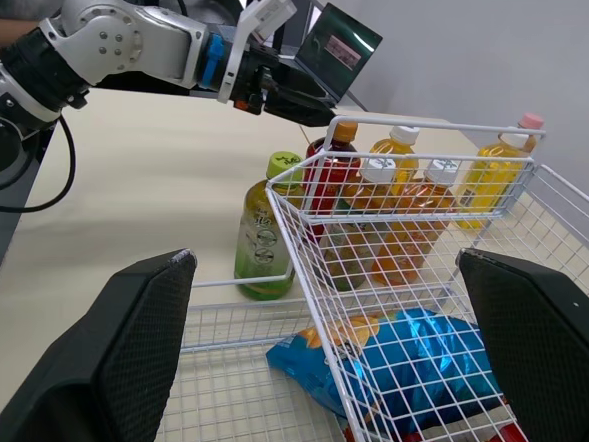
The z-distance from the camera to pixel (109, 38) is 30 centimeters.
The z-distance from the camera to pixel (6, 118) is 30 centimeters.
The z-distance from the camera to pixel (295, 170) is 24 centimeters.
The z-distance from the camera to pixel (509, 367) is 8 centimeters.
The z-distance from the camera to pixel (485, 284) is 9 centimeters.
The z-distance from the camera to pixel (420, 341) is 25 centimeters.
